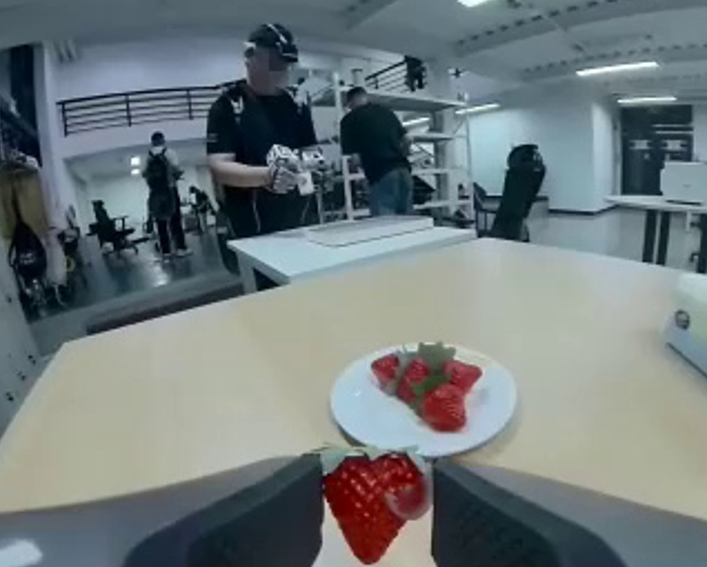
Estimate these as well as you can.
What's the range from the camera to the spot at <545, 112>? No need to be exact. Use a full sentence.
The depth of the spot at <545, 112> is 182 in.
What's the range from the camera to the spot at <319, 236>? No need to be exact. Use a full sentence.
The depth of the spot at <319, 236> is 42 in.
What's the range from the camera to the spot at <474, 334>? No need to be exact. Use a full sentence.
The depth of the spot at <474, 334> is 14 in.
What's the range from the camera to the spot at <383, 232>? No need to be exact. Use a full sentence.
The depth of the spot at <383, 232> is 40 in.
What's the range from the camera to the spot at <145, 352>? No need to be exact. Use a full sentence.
The depth of the spot at <145, 352> is 17 in.
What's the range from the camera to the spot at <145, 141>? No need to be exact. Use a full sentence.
The depth of the spot at <145, 141> is 260 in.
